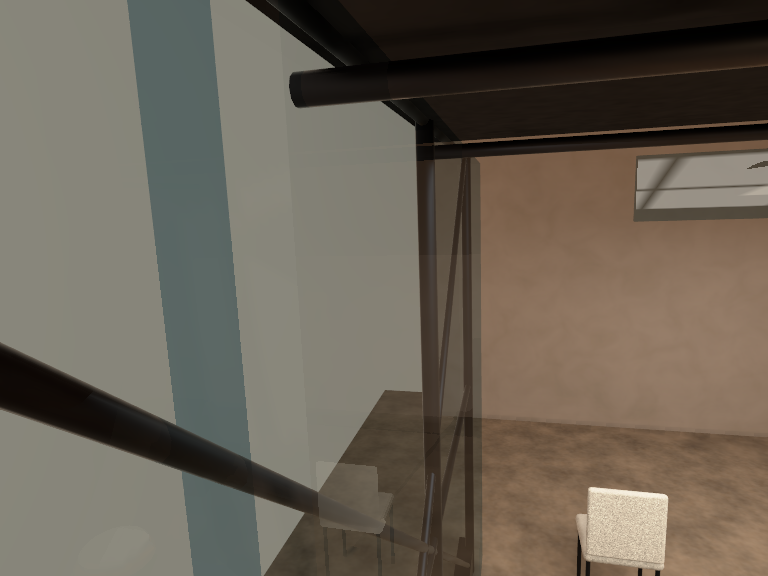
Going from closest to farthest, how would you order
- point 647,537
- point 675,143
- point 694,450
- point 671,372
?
point 675,143 → point 647,537 → point 694,450 → point 671,372

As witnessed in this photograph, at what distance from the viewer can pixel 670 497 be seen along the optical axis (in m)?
4.19

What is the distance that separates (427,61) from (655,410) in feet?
18.64

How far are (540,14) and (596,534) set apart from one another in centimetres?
286.8

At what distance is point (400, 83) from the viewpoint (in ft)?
2.45

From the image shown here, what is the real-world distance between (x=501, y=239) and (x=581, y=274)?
917 mm

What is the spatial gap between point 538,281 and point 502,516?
2482mm

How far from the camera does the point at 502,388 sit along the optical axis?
5.72 metres

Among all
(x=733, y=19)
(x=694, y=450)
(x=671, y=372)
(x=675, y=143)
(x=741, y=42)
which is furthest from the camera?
(x=671, y=372)

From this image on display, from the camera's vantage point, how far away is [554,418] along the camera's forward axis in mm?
5639

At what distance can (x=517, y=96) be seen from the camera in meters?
1.23

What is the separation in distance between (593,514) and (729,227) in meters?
3.62

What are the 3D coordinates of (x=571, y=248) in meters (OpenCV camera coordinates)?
(1.990, -0.419, 5.282)

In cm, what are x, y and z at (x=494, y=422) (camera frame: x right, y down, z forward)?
(127.0, 154.6, 572.1)

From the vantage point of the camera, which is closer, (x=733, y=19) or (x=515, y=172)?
(x=733, y=19)

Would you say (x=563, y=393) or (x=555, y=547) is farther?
(x=563, y=393)

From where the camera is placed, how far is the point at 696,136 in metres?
1.70

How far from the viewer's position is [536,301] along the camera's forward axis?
17.928 ft

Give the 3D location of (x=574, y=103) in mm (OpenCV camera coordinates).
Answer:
(518, -501, 1352)

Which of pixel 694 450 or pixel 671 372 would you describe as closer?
pixel 694 450

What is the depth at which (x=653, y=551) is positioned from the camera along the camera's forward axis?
269.2 cm

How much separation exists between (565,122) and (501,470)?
12.514ft

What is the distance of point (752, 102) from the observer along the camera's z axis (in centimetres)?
144.5
